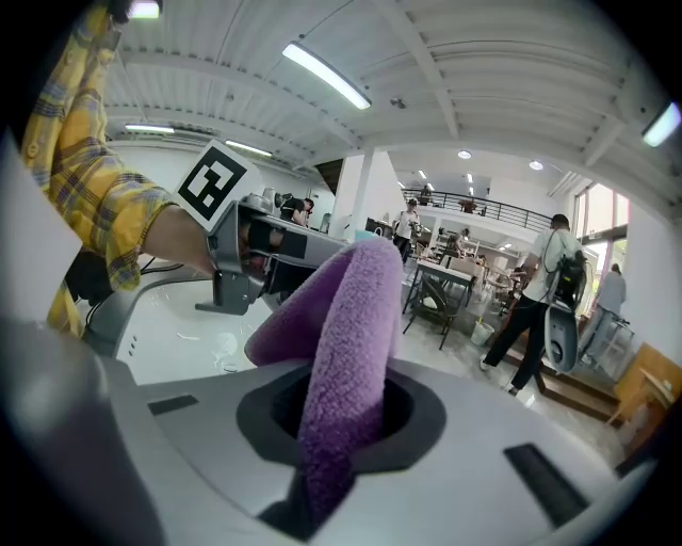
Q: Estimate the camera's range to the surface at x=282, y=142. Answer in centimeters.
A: 316.2 cm
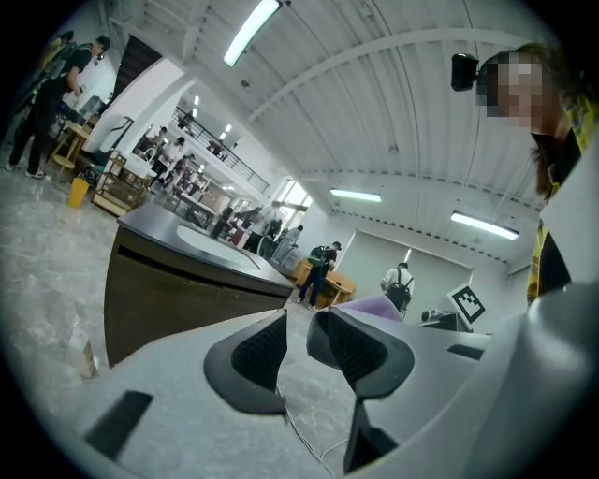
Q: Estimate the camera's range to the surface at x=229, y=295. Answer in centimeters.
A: 51.0 cm
